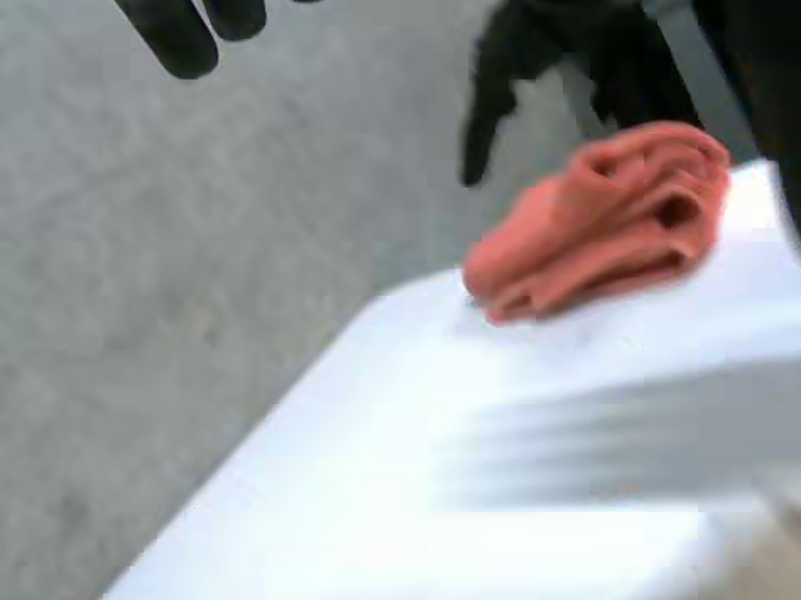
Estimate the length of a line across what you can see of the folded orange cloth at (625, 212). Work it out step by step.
True size ~ 24.2 cm
Edges: (467, 257), (729, 183)
Apparent size = sqrt((729 - 467)**2 + (257 - 183)**2) = 272 px
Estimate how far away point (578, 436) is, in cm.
40.1
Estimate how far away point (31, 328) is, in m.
0.564
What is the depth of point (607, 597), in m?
0.288
